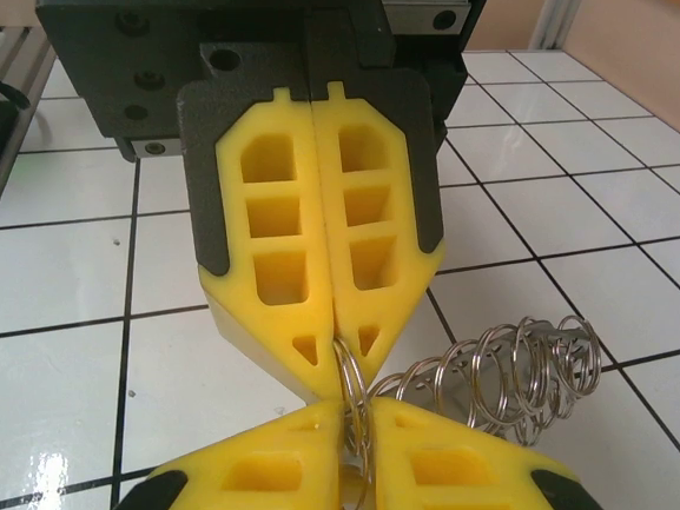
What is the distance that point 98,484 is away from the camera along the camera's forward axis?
0.737 ft

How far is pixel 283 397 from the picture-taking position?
0.26 meters

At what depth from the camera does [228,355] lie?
0.922ft

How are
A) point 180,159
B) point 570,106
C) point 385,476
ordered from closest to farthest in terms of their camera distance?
1. point 385,476
2. point 180,159
3. point 570,106

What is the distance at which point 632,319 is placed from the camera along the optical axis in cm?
32.7

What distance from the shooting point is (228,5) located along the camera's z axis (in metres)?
0.10

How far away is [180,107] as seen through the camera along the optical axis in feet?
0.30

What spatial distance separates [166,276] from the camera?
32.1cm

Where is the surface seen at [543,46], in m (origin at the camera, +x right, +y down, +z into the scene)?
(0.344, -0.352, 0.771)

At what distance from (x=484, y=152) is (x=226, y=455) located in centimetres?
45.6

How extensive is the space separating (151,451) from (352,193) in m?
0.20

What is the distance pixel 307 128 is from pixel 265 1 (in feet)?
0.10

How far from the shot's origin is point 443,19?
0.407 feet

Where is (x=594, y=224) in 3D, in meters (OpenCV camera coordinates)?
(0.224, -0.027, 0.403)

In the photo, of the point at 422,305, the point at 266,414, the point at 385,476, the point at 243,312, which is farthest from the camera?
the point at 422,305

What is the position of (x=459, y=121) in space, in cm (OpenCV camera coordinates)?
(13.2, -14.8, 51.3)

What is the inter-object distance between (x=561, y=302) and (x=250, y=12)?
0.31m

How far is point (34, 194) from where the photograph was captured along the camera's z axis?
14.49 inches

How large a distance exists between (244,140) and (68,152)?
391mm

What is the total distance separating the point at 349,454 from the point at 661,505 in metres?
0.24

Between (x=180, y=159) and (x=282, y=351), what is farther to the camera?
(x=180, y=159)

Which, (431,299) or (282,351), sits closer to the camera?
(282,351)

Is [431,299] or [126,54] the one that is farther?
[431,299]
